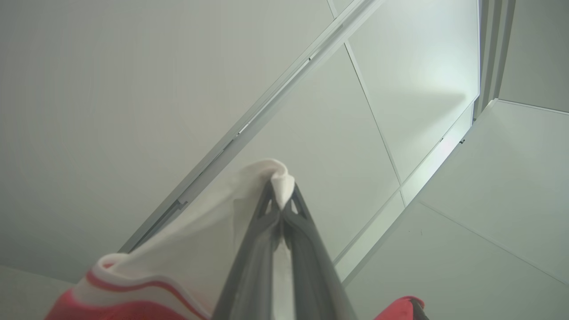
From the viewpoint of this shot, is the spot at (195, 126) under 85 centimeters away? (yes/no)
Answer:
Yes.
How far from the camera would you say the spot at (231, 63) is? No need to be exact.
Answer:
Roughly 58 centimeters.
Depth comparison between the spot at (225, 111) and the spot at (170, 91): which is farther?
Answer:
The spot at (225, 111).
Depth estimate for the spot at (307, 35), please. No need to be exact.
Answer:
Roughly 66 centimeters.
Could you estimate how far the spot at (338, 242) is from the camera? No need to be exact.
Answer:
Roughly 111 centimeters.
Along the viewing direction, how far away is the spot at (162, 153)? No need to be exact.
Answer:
Roughly 59 centimeters.
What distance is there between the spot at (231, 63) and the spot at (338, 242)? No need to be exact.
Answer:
Roughly 93 centimeters.
